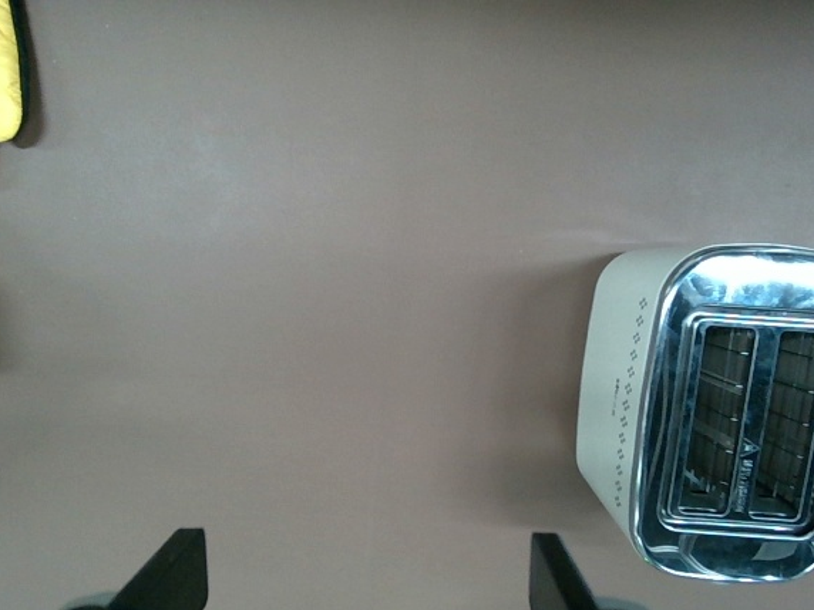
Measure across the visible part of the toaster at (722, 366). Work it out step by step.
Physical span ≈ 24.8 cm
Opposite edges: (704, 577), (734, 245)
Span in the image = √((734 − 704)² + (577 − 245)²) = 333 px
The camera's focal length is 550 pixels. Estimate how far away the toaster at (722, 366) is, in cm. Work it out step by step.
Distance = focal length × physical span / span in the image = 550 × 24.8 / 333 = 41.0 cm
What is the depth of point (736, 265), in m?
0.373
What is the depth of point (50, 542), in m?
0.613
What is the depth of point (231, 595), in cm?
61.5
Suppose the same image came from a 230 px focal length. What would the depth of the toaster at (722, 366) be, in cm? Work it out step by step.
Distance = focal length × physical span / span in the image = 230 × 24.8 / 333 = 17.1 cm
